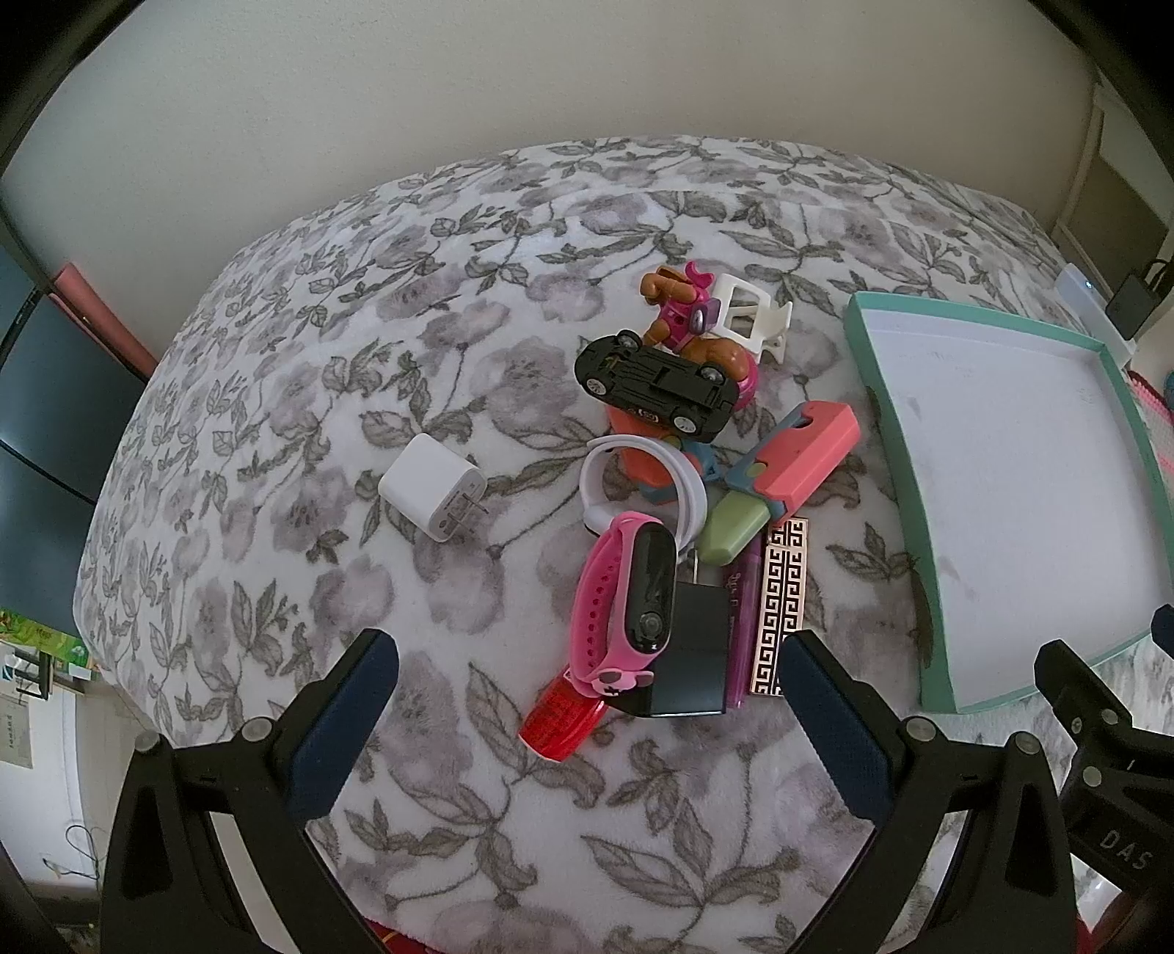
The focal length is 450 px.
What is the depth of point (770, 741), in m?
0.16
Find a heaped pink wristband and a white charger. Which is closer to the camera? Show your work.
Heaped pink wristband: pixel (624, 595), depth ≈ 13.9 cm
White charger: pixel (434, 483), depth ≈ 21.5 cm
Depths: 13.9 < 21.5
Closer to the camera: heaped pink wristband
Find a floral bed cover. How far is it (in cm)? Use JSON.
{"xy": [308, 456], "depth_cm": 27.7}
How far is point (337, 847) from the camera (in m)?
0.17
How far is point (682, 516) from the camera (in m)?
0.18
